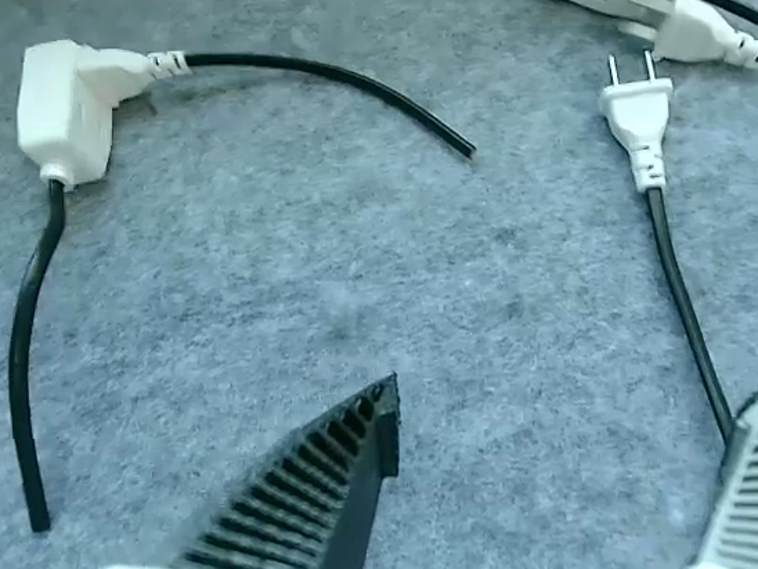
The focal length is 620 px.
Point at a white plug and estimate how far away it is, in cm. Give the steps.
Location: (634, 108)
Edge pixels: (607, 119), (665, 124)
Span in the image = √((665 - 607)² + (124 - 119)²) = 58 px
Real span ≈ 1.9 cm
Distance = focal length × real span / span in the image = 620 × 1.9 / 58 = 20.3 cm
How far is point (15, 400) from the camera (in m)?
0.20
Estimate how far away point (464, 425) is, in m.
0.19
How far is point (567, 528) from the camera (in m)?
0.18
